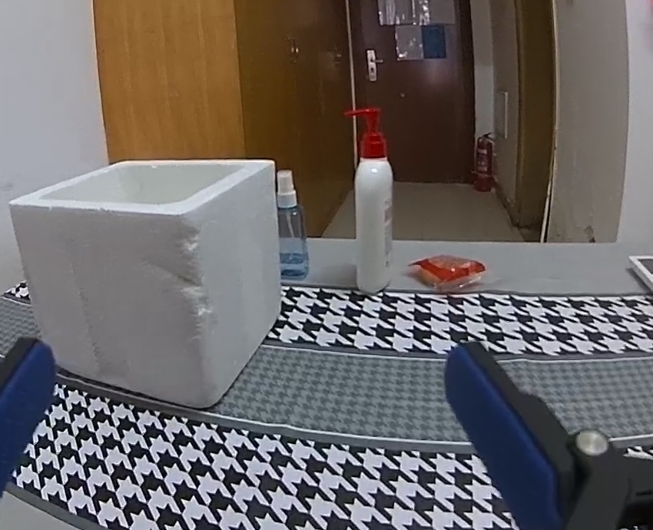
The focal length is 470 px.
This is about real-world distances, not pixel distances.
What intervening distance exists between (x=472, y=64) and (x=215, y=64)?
2.79m

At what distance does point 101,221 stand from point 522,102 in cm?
280.3

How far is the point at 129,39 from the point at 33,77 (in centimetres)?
40.9

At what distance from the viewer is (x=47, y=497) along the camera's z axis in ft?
0.80

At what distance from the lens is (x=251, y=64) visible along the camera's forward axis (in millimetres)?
1560

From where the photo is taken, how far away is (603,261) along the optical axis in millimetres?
564

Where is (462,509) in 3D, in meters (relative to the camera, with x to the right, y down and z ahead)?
(0.088, 0.151, 0.254)

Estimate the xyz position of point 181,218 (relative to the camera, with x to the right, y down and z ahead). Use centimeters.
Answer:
(-8.9, -2.8, 28.1)

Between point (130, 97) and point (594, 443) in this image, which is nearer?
point (594, 443)

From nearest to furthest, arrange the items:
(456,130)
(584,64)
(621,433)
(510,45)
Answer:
(621,433) < (584,64) < (510,45) < (456,130)

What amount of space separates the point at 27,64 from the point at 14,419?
5.076 feet

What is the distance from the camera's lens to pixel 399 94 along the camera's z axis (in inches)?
147.23

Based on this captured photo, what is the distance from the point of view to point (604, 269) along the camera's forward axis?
0.54 metres

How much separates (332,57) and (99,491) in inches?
124.38

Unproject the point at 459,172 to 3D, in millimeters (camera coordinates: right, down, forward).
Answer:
(1165, -763, 3901)

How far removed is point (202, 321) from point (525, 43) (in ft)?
9.18

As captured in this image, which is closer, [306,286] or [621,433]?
[621,433]

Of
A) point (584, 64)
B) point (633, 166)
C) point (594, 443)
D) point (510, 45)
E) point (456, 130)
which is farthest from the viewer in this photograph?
point (456, 130)

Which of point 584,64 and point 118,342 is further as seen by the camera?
point 584,64

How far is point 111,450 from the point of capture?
11.67 inches

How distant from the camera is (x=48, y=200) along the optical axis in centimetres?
31.6

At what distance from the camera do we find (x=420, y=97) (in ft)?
12.20

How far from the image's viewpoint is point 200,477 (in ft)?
0.93
